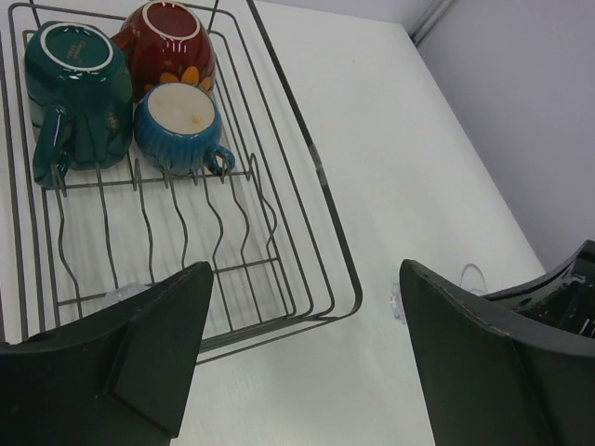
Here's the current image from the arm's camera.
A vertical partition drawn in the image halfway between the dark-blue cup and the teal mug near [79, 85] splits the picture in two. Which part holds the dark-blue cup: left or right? Right.
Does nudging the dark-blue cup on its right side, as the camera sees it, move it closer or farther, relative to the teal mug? Closer.
